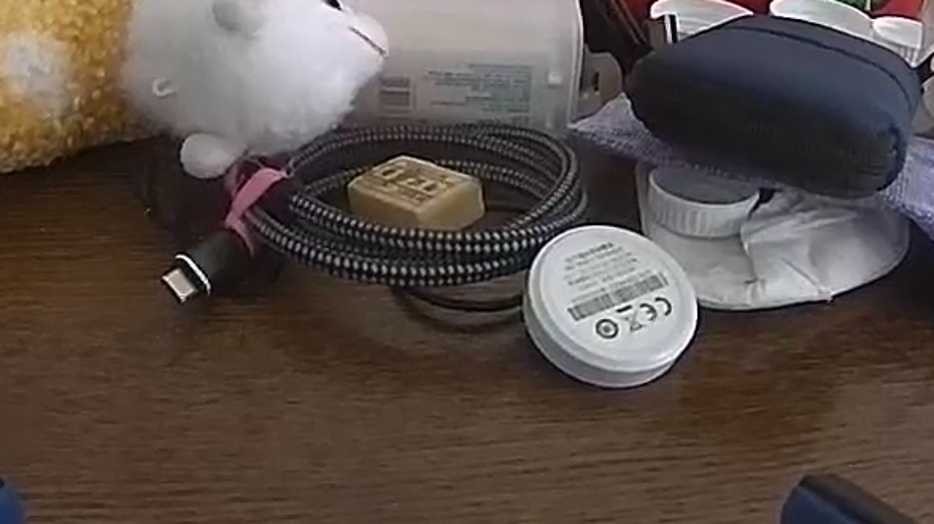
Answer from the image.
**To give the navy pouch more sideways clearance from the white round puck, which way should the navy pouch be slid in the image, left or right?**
Right

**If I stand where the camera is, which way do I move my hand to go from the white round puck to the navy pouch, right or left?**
Right

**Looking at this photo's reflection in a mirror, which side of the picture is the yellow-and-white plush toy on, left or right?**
Right

